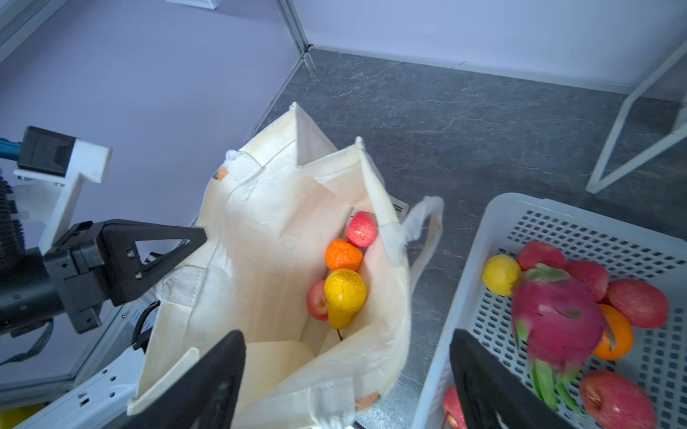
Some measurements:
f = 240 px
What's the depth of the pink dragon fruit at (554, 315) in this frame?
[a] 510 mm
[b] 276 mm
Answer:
[b] 276 mm
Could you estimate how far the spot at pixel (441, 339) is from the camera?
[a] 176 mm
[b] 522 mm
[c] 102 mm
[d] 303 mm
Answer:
[d] 303 mm
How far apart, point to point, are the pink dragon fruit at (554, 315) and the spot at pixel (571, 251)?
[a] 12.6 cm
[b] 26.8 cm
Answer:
[a] 12.6 cm
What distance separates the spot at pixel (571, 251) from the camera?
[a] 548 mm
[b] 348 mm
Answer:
[b] 348 mm
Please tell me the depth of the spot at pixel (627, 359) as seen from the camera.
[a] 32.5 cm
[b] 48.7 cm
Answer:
[a] 32.5 cm
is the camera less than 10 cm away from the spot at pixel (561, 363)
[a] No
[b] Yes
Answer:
[a] No
